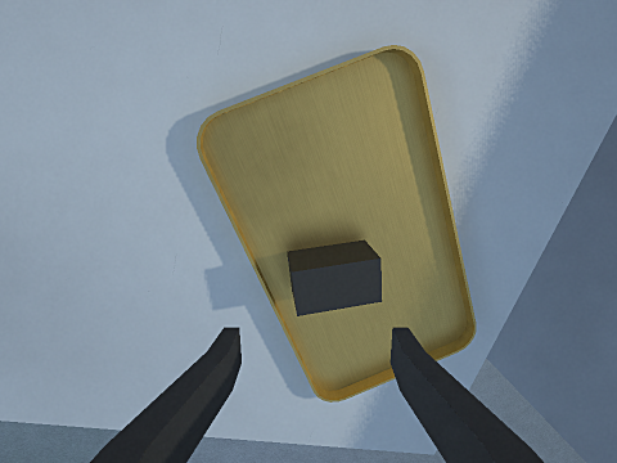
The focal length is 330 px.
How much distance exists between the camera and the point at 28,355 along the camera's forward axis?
11.91 inches

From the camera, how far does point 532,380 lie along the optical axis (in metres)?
0.637

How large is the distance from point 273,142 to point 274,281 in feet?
0.419

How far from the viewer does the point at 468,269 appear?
344 mm

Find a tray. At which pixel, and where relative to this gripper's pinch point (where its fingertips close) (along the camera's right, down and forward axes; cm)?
(346, 189), offset (3.1, -8.8, 14.7)

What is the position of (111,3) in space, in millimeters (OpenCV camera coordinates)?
(-136, -158, 227)

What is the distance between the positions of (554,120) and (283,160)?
0.845ft

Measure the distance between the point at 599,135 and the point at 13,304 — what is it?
562 millimetres

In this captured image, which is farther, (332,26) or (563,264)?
(563,264)

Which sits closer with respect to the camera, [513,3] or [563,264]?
[513,3]

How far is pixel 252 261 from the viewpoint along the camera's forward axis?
11.32 inches

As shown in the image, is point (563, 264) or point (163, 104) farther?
point (563, 264)

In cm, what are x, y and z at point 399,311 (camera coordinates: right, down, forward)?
(9.6, 8.5, 34.5)

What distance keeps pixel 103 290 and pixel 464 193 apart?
346mm

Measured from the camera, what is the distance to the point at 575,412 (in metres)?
0.554

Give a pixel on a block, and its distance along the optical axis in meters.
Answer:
[334, 277], 0.270 meters

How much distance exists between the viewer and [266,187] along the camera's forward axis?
281 millimetres

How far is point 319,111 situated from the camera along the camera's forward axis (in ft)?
0.878

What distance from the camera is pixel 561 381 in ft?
1.926
